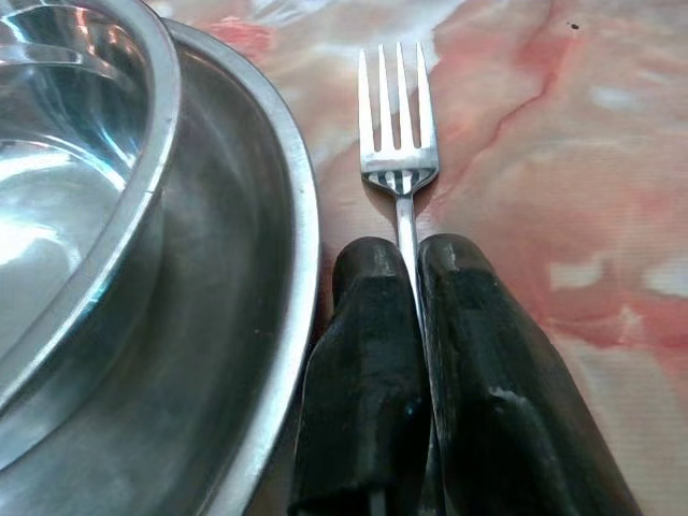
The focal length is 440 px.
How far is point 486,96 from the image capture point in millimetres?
141

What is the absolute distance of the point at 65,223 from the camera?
0.123 metres

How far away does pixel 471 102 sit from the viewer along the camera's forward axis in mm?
139

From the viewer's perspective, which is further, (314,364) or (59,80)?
(59,80)

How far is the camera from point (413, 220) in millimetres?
120

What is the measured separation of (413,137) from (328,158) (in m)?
0.028

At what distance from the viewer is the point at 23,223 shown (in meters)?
0.125

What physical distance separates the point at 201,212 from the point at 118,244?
55 mm

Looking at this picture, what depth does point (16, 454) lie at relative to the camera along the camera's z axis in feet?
0.292

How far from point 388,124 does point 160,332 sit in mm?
93

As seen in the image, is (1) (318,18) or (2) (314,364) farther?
(1) (318,18)

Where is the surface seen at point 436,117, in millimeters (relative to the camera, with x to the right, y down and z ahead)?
(31, -44, 139)

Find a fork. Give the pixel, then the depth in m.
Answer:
(400, 160), 0.129 m

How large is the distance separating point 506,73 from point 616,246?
0.073 m

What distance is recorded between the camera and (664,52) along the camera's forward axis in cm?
14.6

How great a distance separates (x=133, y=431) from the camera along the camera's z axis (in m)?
0.087

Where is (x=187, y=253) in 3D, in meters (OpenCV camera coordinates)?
(-0.040, 0.000, 0.112)

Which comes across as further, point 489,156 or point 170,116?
point 489,156
